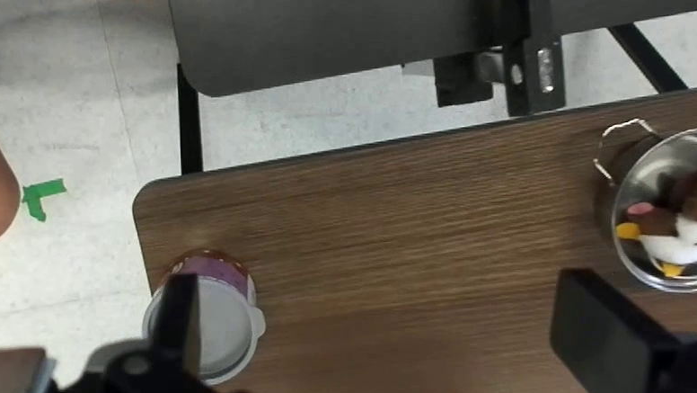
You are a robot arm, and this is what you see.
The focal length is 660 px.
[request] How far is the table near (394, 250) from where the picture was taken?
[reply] 43.6 cm
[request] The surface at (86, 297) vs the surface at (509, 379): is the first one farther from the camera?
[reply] yes
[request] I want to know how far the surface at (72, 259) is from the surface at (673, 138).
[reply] 95.7 cm
